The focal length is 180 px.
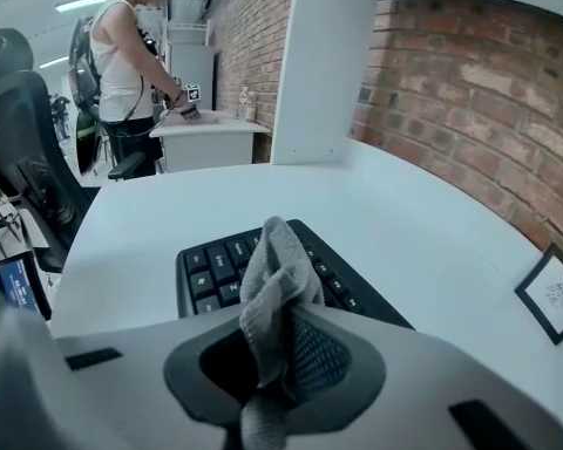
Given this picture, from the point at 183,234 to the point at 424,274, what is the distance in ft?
1.000

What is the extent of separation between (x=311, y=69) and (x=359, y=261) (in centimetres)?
38.8

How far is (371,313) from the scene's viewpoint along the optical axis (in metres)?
0.125

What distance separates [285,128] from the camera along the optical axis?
0.366 metres

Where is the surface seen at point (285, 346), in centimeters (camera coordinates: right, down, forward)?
(0.2, 7.5, 9.9)

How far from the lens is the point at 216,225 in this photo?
215mm

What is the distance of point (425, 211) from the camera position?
0.327 m

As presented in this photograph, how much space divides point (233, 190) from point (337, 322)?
0.259 m

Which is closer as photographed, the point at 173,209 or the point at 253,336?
the point at 253,336

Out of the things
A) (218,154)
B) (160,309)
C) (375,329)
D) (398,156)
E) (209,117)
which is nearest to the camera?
(375,329)

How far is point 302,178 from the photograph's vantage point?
1.203 ft

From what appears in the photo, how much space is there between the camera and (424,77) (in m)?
0.286

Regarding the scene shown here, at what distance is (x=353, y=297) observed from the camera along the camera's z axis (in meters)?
0.136

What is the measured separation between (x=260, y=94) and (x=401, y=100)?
90.6 cm

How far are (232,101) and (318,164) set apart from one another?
4.812 ft

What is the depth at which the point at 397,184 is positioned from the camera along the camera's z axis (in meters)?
0.376

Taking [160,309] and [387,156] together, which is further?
[387,156]

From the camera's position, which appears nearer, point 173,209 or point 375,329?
point 375,329

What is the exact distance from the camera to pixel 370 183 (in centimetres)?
41.4

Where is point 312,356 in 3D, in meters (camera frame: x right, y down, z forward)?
(0.015, 0.067, 0.078)

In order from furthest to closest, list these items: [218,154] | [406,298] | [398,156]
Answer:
1. [218,154]
2. [398,156]
3. [406,298]

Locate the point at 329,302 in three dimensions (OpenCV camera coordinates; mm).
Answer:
(37, 61, 130)

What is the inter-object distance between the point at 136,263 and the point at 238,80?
1.638m
